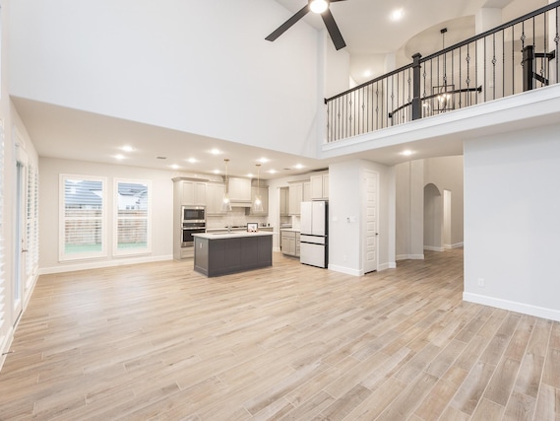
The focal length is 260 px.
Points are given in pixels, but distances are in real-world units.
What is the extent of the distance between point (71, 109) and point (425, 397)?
194 inches

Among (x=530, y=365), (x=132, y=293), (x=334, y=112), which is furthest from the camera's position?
(x=334, y=112)

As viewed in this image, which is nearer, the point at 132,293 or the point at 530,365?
the point at 530,365

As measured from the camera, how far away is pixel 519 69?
6814mm

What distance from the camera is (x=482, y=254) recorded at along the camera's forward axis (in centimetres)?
408

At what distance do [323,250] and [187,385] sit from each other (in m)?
4.86

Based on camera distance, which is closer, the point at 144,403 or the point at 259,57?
the point at 144,403

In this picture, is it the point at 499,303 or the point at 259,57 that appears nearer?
the point at 499,303

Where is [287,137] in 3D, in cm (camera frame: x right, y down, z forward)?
(18, -155, 553)

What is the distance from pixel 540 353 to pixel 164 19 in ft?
21.1

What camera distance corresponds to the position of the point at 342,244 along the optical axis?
20.8 feet

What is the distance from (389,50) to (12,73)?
754 centimetres

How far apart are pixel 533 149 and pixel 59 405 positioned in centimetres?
603

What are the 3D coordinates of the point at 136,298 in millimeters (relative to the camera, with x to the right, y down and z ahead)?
(-2443, 1492, 4516)

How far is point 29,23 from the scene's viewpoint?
10.1 feet

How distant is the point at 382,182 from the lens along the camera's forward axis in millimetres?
6621

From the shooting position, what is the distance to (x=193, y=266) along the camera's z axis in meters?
7.02

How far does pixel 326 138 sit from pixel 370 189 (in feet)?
5.39

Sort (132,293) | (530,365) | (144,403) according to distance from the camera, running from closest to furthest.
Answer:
(144,403), (530,365), (132,293)

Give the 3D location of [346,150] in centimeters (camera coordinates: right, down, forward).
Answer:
(142, -127, 545)

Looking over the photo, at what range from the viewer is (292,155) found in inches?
227

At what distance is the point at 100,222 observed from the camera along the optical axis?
23.1 ft

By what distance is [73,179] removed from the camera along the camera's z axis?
6734 millimetres
